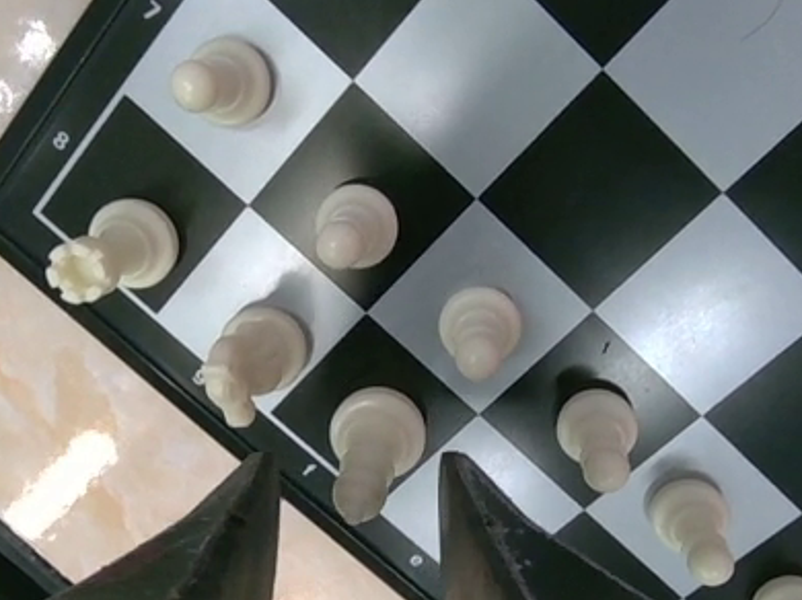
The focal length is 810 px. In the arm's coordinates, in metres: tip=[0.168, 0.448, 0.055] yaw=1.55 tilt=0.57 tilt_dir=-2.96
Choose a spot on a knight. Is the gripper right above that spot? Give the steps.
Knight: pixel (249, 360)
Spot straight below the gripper: (360, 469)
Error right in the picture ~ -0.021 m
Error up in the picture ~ 0.020 m
Picture right, in the arm's axes = (cos(yaw), sin(yaw)) = (cos(1.55), sin(1.55)) = (0.021, 1.000)
Picture up, in the arm's axes = (-sin(yaw), cos(yaw)) = (-1.000, 0.021)
Move = error right * picture right + error up * picture up = -0.021 * (0.021, 1.000) + 0.020 * (-1.000, 0.021) = (-0.020, -0.021) m
New position = tip + move = (0.168, 0.448) + (-0.020, -0.021) = (0.148, 0.427) m
Length of the move = sqrt((-0.020)**2 + (-0.021)**2) = 0.029 m
Lined up (within 0.02 m)? 0.029 >= 0.02, so no
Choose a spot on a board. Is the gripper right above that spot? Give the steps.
Board: pixel (689, 128)
Spot straight below the gripper: (360, 469)
Error right in the picture ~ 0.056 m
Error up in the picture ~ 0.061 m
Picture right, in the arm's axes = (cos(yaw), sin(yaw)) = (cos(1.55), sin(1.55)) = (0.021, 1.000)
Picture up, in the arm's axes = (-sin(yaw), cos(yaw)) = (-1.000, 0.021)
Move = error right * picture right + error up * picture up = 0.056 * (0.021, 1.000) + 0.061 * (-1.000, 0.021) = (-0.060, 0.057) m
New position = tip + move = (0.168, 0.448) + (-0.060, 0.057) = (0.108, 0.505) m
Length of the move = sqrt((-0.060)**2 + 0.057**2) = 0.083 m
Lined up (within 0.02 m)? 0.083 >= 0.02, so no
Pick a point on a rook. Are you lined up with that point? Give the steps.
Rook: pixel (114, 247)
Spot straight below the gripper: (360, 469)
Error right in the picture ~ -0.047 m
Error up in the picture ~ 0.039 m
Picture right, in the arm's axes = (cos(yaw), sin(yaw)) = (cos(1.55), sin(1.55)) = (0.021, 1.000)
Picture up, in the arm's axes = (-sin(yaw), cos(yaw)) = (-1.000, 0.021)
Move = error right * picture right + error up * picture up = -0.047 * (0.021, 1.000) + 0.039 * (-1.000, 0.021) = (-0.040, -0.046) m
New position = tip + move = (0.168, 0.448) + (-0.040, -0.046) = (0.128, 0.402) m
Length of the move = sqrt((-0.040)**2 + (-0.046)**2) = 0.061 m
Lined up (within 0.02 m)? 0.061 >= 0.02, so no
